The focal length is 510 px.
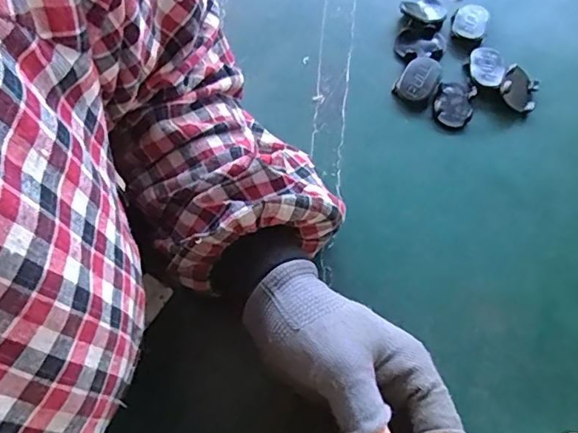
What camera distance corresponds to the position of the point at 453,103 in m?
0.405

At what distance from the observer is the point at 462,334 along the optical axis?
1.092 feet

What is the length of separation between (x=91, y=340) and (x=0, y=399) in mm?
37

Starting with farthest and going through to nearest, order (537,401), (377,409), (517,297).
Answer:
(517,297) > (537,401) > (377,409)

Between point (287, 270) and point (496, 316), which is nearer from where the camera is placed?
point (287, 270)

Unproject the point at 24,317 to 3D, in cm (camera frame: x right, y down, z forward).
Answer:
(-9.2, 3.5, 18.3)

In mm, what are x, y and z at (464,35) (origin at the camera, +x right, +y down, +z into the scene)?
(150, -155, 428)

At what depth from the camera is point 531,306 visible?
340mm

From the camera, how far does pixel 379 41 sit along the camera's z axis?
44.5 cm

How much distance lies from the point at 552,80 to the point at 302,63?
21.9cm

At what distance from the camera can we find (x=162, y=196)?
31.8 centimetres

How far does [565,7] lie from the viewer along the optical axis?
1.574 ft

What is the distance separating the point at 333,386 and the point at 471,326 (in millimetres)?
143

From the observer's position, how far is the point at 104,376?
0.225 metres

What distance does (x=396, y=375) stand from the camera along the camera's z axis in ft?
0.824

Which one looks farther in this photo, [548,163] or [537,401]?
[548,163]

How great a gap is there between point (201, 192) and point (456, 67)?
0.256 m

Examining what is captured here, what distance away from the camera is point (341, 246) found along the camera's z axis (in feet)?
1.178

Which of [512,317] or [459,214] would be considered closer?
[512,317]

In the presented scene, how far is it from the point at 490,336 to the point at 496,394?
3.7 cm

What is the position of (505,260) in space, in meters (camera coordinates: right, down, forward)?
(0.157, 0.032, 0.356)

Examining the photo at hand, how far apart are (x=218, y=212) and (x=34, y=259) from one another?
0.135 meters

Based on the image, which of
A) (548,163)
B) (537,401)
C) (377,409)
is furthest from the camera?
(548,163)
